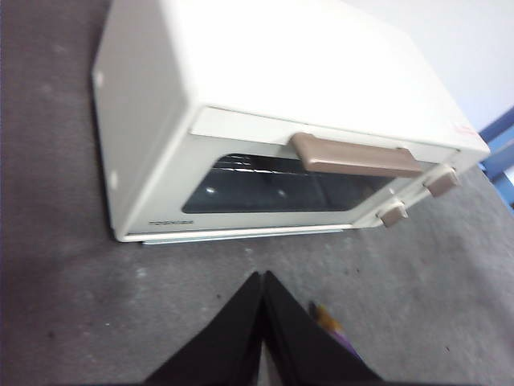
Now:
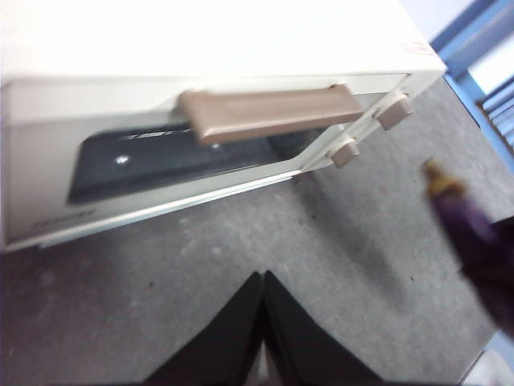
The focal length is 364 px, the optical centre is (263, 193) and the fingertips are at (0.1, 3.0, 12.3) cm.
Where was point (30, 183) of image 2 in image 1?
[171, 184]
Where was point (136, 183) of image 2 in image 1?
[230, 205]
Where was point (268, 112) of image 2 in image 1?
[351, 156]
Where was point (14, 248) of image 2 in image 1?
[129, 239]
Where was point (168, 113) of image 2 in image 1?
[278, 149]
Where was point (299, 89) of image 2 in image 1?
[373, 146]
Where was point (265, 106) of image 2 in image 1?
[349, 152]
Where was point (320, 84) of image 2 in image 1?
[389, 145]
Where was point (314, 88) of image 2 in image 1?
[385, 147]
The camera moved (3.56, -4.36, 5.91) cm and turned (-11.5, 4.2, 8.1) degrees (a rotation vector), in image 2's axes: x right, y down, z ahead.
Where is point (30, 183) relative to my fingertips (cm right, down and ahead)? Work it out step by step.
Match in image 1: (171, 184)
Lens distortion: small
Corrected for the turn = (171, 184) rotated by (11.5, -4.2, -8.1) degrees = (134, 125)
Disparity in x = 134 - 30 = 104 px
Pixels from centre = 134 - 263 = -129 px
Depth = (focal length × move right - pixels from centre × move ahead) / disparity = (364 × 3.56 - (-129) × 5.91) / 104 = (1295.84 - (-762.39)) / 104 = 2058.23 / 104 = 19.8 cm
Right of the camera ≈ -12.5 cm
Down from the camera ≈ -0.5 cm
From the fingertips = (right, down, depth) - fingertips = (-12.5, -0.5, 19.8) - (0.1, 3.0, 12.3) = (-12.6, -3.5, 7.5) cm
Between the fingers? no
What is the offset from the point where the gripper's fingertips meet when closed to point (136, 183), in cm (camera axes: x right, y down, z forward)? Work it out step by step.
Match in image 1: (230, 205)
Lens distortion: small
Corrected for the turn = (230, 205) rotated by (11.5, -4.2, -8.1) degrees = (199, 138)
Disparity in x = 199 - 136 = 63 px
Pixels from centre = 199 - 263 = -64 px
Depth = (focal length × move right - pixels from centre × move ahead) / disparity = (364 × 3.56 - (-64) × 5.91) / 63 = (1295.84 - (-378.24)) / 63 = 1674.08 / 63 = 26.6 cm
Right of the camera = (x - centre x) × depth / focal length = (136 - 263) × 26.6 / 364 = -9.3 cm
Down from the camera = (y - centre y) × depth / focal length = (183 - 193) × 26.6 / 364 = -0.7 cm
From the fingertips = (right, down, depth) - fingertips = (-9.3, -0.7, 26.6) - (0.1, 3.0, 12.3) = (-9.4, -3.7, 14.3) cm
Between the fingers? no
